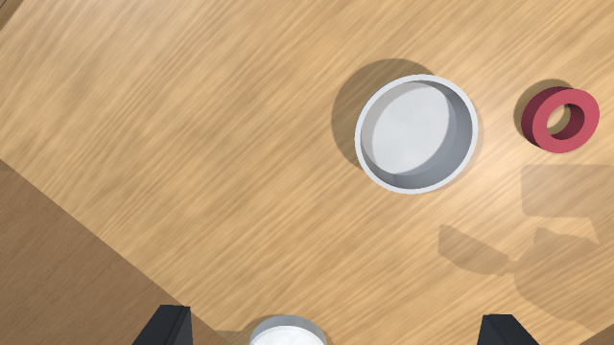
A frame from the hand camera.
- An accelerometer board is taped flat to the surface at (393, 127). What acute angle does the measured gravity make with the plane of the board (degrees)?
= 90
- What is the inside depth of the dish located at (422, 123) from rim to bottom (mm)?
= 25
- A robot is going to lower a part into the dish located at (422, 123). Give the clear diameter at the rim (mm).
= 95
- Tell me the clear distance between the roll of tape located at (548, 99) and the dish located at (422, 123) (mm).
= 53
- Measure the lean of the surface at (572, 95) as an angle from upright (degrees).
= 90
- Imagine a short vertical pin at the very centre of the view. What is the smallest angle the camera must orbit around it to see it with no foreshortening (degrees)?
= 71
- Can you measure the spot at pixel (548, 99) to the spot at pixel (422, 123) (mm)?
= 104
